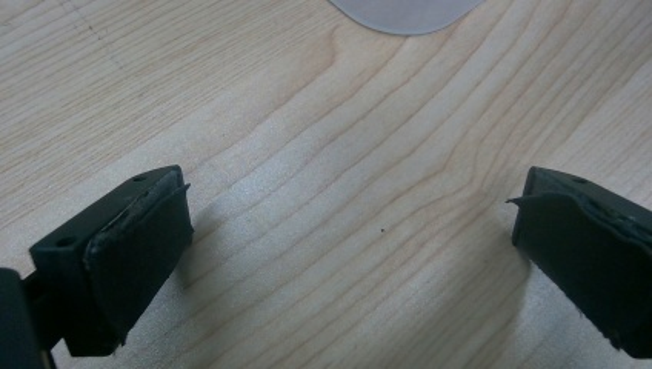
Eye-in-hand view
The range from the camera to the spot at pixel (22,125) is 4.3 in.
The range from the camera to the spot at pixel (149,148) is 4.2 in.
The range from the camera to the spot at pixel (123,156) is 4.1 in.
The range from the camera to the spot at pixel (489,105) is 4.5 in.
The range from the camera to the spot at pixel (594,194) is 2.6 in.
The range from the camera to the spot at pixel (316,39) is 4.9 in.
